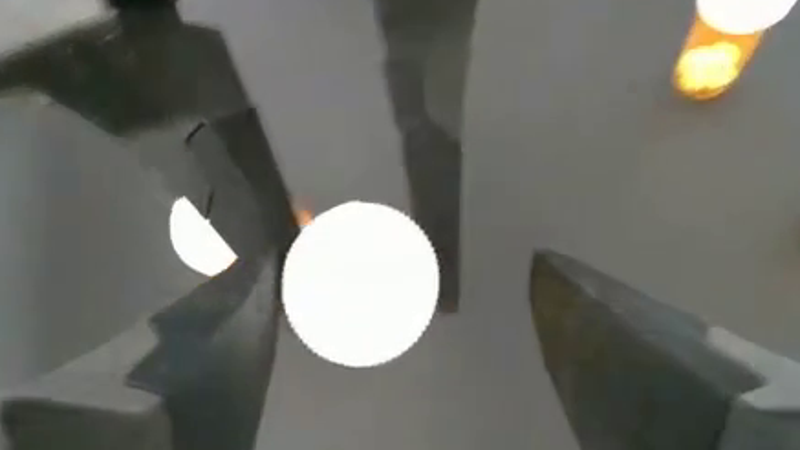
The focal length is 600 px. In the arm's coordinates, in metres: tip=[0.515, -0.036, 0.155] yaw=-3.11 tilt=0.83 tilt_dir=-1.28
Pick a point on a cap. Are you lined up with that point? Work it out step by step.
Cap: pixel (363, 284)
Going straight down, the gripper lands at: (404, 283)
Error right in the picture: about -0.006 m
Error up in the picture: about -0.003 m
Picture right, in the arm's axes = (cos(yaw), sin(yaw)) = (cos(-3.11), sin(-3.11)) = (-1.000, -0.032)
Picture up, in the arm's axes = (-sin(yaw), cos(yaw)) = (0.032, -1.000)
Move = error right * picture right + error up * picture up = -0.006 * (-1.000, -0.032) + (-0.003) * (0.032, -1.000) = (0.006, 0.003) m
Goal = tip + move = (0.515, -0.036) + (0.006, 0.003) = (0.521, -0.033) m
Distance to move = sqrt(0.006^2 + 0.003^2) = 0.007 m
Lined up (within 0.02 m)? 0.007 < 0.02, so yes
